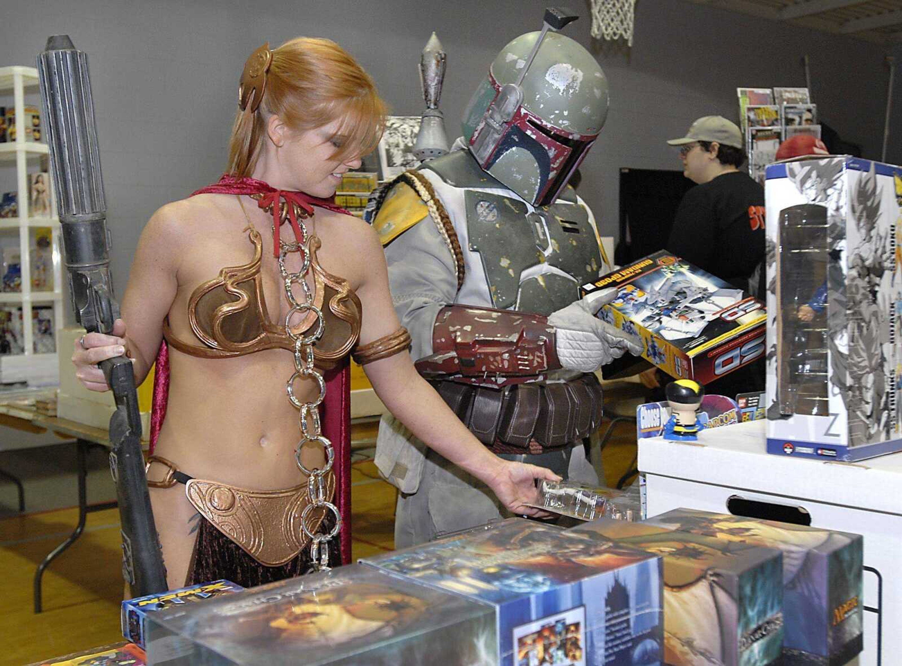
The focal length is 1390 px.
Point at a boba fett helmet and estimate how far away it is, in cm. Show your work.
Location: (538, 112)
Edges: (514, 191), (565, 11)
Apparent span = √((565 - 514)² + (191 - 11)²) = 187 px
Real span ≈ 37.7 cm
Depth = focal length · real span / apparent span = 1390 · 37.7 / 187 = 280.2 cm
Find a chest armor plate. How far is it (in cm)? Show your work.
Location: (531, 250)
Edges: (466, 214), (589, 281)
Apparent span = √((589 - 466)² + (281 - 214)²) = 140 px
Real span ≈ 28.3 cm
Depth = focal length · real span / apparent span = 1390 · 28.3 / 140 = 281.0 cm
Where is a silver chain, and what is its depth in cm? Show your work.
Location: (308, 407)
Edges: (291, 204), (324, 570)
Apparent span = √((324 - 291)² + (570 - 204)²) = 367 px
Real span ≈ 58.2 cm
Depth = focal length · real span / apparent span = 1390 · 58.2 / 367 = 220.4 cm
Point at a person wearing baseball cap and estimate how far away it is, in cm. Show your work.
Location: (721, 221)
Edges: (707, 115), (742, 389)
Apparent span = √((742 - 707)² + (389 - 115)²) = 276 px
Real span ≈ 83.2 cm
Depth = focal length · real span / apparent span = 1390 · 83.2 / 276 = 419.0 cm
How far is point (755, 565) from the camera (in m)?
1.66
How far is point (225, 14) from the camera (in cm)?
580.6
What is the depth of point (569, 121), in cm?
277.8
